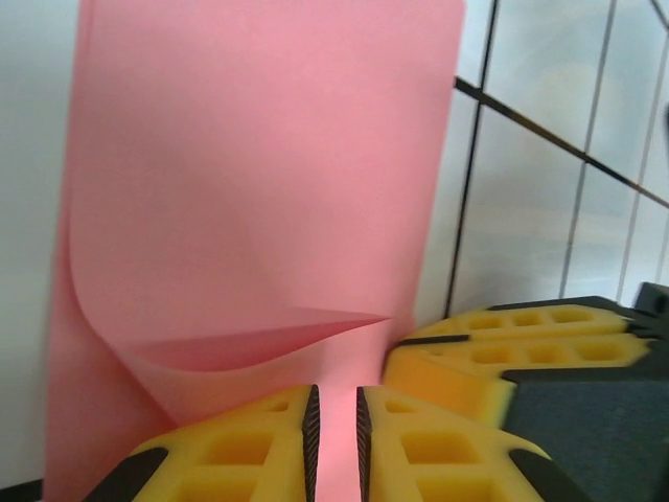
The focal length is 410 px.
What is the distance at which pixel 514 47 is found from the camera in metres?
0.147

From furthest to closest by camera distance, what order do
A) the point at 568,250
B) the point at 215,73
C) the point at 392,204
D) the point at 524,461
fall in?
1. the point at 568,250
2. the point at 392,204
3. the point at 215,73
4. the point at 524,461

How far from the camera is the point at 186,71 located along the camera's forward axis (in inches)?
3.00

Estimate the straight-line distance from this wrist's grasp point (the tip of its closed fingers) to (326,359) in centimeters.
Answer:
1.7

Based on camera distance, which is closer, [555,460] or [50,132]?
[50,132]

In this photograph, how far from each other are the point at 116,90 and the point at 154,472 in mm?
60

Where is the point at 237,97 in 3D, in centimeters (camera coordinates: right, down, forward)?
(-1.9, -3.1, 8.3)

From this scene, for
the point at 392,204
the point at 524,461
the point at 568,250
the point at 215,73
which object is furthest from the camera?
the point at 568,250

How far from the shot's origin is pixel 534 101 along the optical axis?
162 millimetres

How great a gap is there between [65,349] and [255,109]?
5.7 cm

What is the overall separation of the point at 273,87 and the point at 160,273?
45 millimetres

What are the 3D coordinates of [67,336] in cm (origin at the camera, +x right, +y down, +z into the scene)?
(-4.5, 1.4, 7.0)

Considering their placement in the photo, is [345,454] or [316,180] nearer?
[316,180]

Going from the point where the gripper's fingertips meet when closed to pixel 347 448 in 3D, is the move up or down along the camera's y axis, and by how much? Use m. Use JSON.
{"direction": "down", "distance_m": 0.023}

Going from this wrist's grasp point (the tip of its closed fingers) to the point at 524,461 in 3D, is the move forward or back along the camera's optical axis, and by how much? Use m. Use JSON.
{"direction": "back", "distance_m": 0.034}

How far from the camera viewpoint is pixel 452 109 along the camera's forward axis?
0.422ft

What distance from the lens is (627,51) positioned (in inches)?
8.62

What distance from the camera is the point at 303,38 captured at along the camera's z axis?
91 mm

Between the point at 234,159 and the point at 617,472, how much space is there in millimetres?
105

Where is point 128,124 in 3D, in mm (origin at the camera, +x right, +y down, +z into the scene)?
(-35, -22, 71)

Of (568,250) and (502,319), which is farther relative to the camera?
(568,250)

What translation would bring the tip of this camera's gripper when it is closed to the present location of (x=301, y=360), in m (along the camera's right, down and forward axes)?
(-0.009, -0.007, 0.010)

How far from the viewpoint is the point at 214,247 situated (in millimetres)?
85

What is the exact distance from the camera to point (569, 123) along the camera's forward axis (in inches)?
7.29

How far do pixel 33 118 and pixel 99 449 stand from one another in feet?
0.191

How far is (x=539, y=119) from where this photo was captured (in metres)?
0.167

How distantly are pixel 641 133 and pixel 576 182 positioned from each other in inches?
3.95
